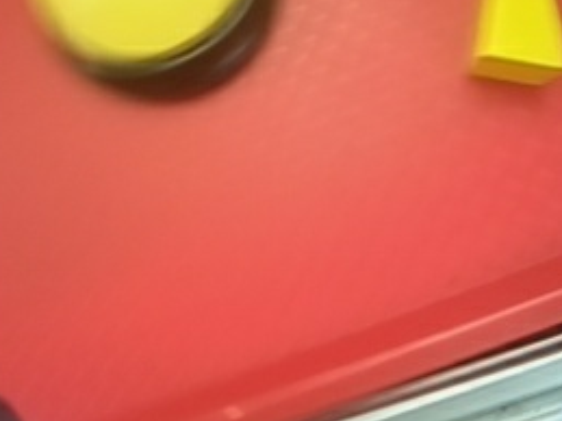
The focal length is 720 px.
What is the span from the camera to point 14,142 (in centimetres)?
26.5

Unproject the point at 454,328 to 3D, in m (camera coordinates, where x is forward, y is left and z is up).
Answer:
(0.237, -0.057, -0.039)

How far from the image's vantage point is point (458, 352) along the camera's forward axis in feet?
0.77

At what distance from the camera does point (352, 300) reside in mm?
251

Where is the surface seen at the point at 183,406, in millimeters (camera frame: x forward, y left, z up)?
(251, 34, -68)

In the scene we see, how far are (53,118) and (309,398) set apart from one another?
13.6cm

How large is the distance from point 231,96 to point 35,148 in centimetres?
7.4

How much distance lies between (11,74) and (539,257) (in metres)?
0.20

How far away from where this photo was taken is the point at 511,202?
0.811 feet

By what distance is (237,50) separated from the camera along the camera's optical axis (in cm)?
25.0

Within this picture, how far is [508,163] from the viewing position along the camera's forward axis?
248 mm

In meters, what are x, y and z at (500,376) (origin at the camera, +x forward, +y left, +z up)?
(0.236, -0.073, -0.055)

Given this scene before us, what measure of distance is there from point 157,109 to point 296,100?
0.05 m

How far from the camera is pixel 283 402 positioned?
0.24 m

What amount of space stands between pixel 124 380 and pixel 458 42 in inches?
6.66

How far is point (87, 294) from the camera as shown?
0.26 m

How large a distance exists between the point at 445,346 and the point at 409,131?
7.5cm

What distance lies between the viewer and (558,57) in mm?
217
